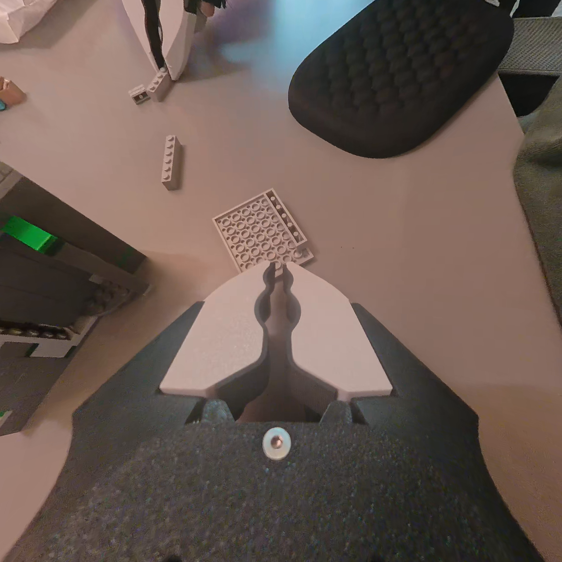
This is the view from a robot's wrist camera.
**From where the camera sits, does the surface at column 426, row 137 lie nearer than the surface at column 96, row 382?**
No

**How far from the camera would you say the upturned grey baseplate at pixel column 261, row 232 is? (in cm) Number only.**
16.7

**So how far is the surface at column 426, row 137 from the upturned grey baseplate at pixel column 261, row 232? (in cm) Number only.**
14.4

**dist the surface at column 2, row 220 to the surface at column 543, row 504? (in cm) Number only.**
26.9

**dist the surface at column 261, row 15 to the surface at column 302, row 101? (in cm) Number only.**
16.7

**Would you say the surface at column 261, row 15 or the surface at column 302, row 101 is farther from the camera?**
surface at column 261, row 15

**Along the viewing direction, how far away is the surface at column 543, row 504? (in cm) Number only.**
10.7

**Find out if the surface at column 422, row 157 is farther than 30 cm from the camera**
No

